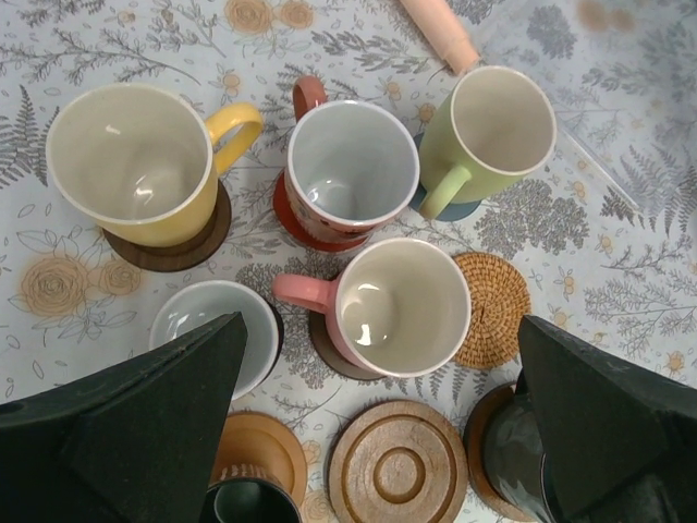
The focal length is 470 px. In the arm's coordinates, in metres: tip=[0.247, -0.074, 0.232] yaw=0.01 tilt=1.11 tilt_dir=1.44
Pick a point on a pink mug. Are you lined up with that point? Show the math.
Pink mug: pixel (395, 302)
Where the gripper would land, going straight down: (305, 351)
Error right in the image ≈ 0.068 m
Error up in the image ≈ 0.039 m
Image right, in the arm's axes = (cos(yaw), sin(yaw)) = (cos(0.01), sin(0.01)) = (1.000, 0.010)
Image up, in the arm's axes = (-sin(yaw), cos(yaw)) = (-0.010, 1.000)
Move = error right * image right + error up * image up = 0.068 * (1.000, 0.010) + 0.039 * (-0.010, 1.000) = (0.068, 0.040) m
Goal = tip + move = (0.247, -0.074) + (0.068, 0.040) = (0.315, -0.034) m
Distance to move = sqrt(0.068^2 + 0.040^2) = 0.079 m
Lined up (within 0.02 m)? 0.079 >= 0.02, so no
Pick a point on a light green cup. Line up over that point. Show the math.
Light green cup: pixel (491, 130)
Where the gripper would land, going straight down: (305, 351)
Error right in the image ≈ 0.140 m
Error up in the image ≈ 0.180 m
Image right, in the arm's axes = (cos(yaw), sin(yaw)) = (cos(0.01), sin(0.01)) = (1.000, 0.010)
Image up, in the arm's axes = (-sin(yaw), cos(yaw)) = (-0.010, 1.000)
Move = error right * image right + error up * image up = 0.140 * (1.000, 0.010) + 0.180 * (-0.010, 1.000) = (0.138, 0.181) m
Goal = tip + move = (0.247, -0.074) + (0.138, 0.181) = (0.385, 0.107) m
Distance to move = sqrt(0.138^2 + 0.181^2) = 0.228 m
Lined up already (within 0.02 m)? 0.228 >= 0.02, so no
